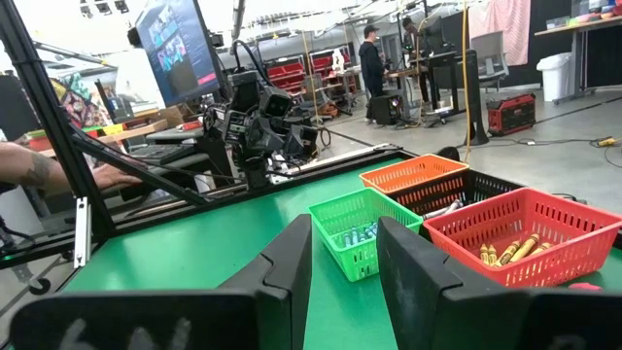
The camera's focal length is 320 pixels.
**Question:** Tell me how far into the scene pixel column 360, row 98 sits, measured from the camera. Round it. Spell it out.
**Answer:** four hundred ninety-one centimetres

**Question:** Depth of pixel column 335, row 78 from the viewer? Round it. Spell it out.
**Answer:** four hundred sixty-seven centimetres

**Question:** Range to pixel column 586, row 42? Round it. Spell it out.
**Answer:** three hundred fifty-one centimetres

**Question:** For this image, determine the depth of pixel column 232, row 259. Round it. Spell it out.
**Answer:** fifty-two centimetres

**Question:** How far away does pixel column 343, row 65 sit from the point where this was shot? Round it. Spell it out.
**Answer:** four hundred sixty-four centimetres

**Question:** For the log: distance between pixel column 335, row 78 and pixel column 343, row 65? Round it. Spell it out.
**Answer:** twenty-one centimetres

